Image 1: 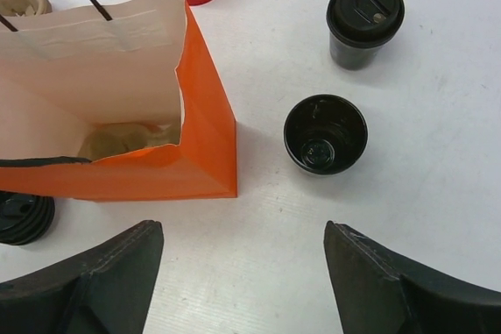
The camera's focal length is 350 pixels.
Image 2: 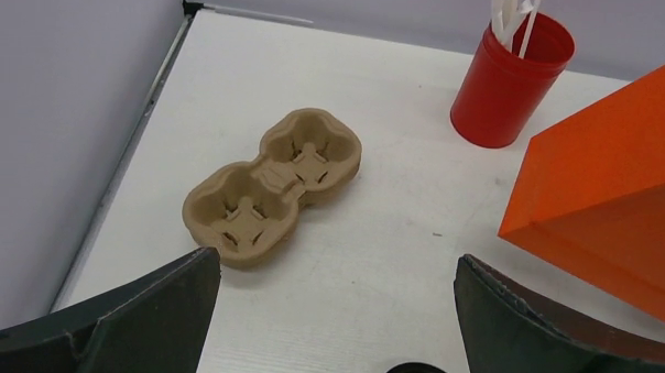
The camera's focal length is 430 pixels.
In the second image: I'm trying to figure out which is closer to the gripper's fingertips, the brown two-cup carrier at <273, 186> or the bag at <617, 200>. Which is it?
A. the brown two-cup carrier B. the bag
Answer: B
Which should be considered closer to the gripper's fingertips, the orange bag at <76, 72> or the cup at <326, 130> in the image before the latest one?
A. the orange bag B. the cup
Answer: A
